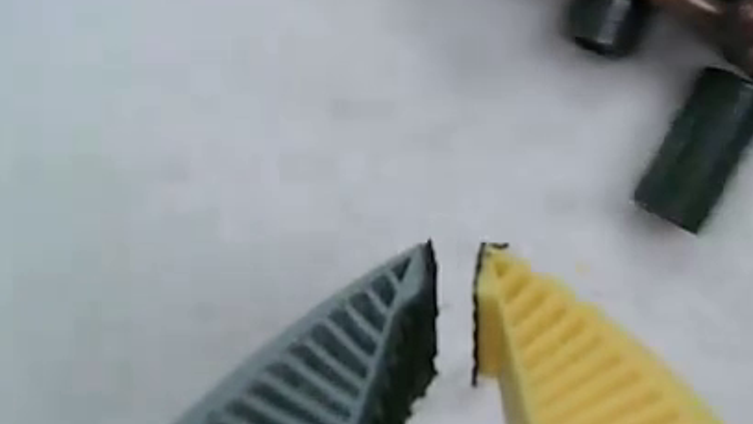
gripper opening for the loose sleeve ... 0.7 inches
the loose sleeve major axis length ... 1.6 inches
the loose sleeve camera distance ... 8.2 inches
